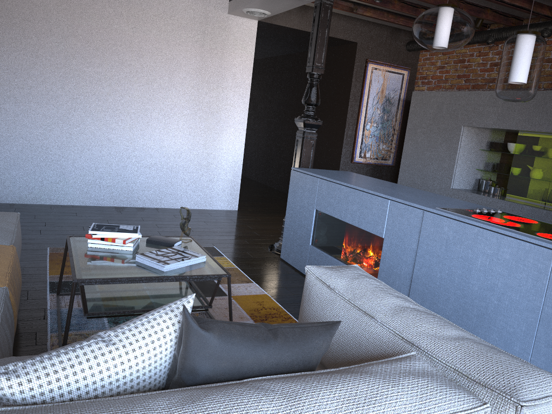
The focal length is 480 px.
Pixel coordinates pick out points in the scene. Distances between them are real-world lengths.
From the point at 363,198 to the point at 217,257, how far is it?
1482mm

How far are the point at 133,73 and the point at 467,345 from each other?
504cm

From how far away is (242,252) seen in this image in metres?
4.42

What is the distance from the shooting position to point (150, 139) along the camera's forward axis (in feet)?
18.7

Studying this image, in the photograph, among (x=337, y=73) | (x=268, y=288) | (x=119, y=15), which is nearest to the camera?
(x=268, y=288)

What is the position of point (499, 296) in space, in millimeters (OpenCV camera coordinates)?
(1054, 408, 2250)

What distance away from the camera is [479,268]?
236 cm

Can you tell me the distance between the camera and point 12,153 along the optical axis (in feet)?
16.8

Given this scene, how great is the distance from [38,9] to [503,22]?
5.06 meters

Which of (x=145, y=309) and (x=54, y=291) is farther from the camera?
(x=54, y=291)

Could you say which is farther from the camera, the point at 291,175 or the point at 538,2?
the point at 538,2

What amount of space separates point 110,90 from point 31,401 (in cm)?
500

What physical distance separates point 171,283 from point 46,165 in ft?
10.6

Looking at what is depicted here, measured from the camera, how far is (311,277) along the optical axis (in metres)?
1.91

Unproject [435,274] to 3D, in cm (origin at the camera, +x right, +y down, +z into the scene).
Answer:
(88, 35, 262)

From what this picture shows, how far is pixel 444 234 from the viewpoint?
8.44ft

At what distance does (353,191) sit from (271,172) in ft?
18.7

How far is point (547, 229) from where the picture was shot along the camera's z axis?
2.39 metres

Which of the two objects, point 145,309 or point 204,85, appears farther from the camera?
point 204,85

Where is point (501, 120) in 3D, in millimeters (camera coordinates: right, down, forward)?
(2336, -930, 4961)

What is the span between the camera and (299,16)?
6.16m

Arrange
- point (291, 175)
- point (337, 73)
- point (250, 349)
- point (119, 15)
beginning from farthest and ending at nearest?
point (337, 73), point (119, 15), point (291, 175), point (250, 349)

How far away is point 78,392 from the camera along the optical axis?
96 centimetres
